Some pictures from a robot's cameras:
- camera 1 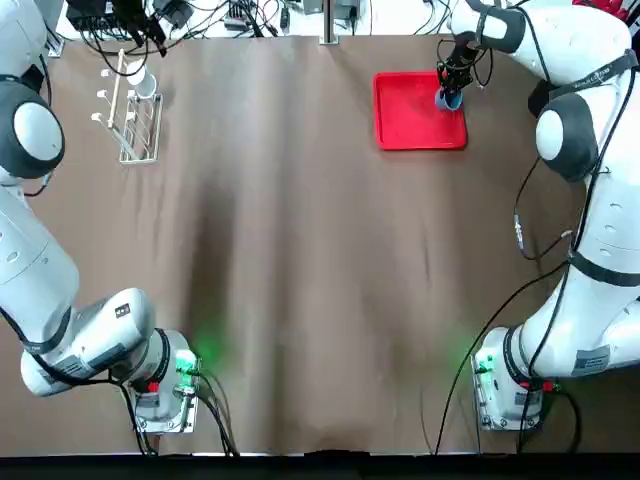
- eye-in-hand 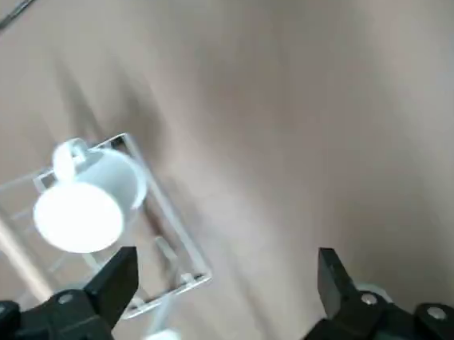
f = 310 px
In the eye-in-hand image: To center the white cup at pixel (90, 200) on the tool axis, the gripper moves 11.8 centimeters to the left and 0.1 centimeters up.
